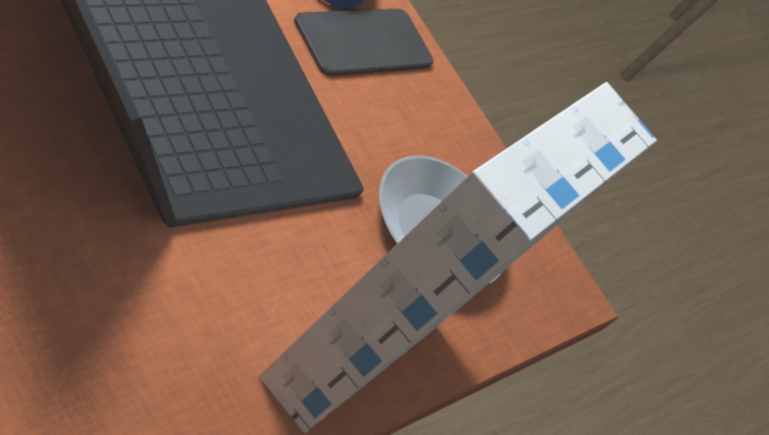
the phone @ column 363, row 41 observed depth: 1315 millimetres
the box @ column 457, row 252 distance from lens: 875 millimetres
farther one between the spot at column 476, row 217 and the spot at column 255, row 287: the spot at column 255, row 287
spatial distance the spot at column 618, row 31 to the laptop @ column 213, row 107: 2242 millimetres
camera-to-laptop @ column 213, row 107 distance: 1147 millimetres
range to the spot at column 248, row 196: 1115 millimetres
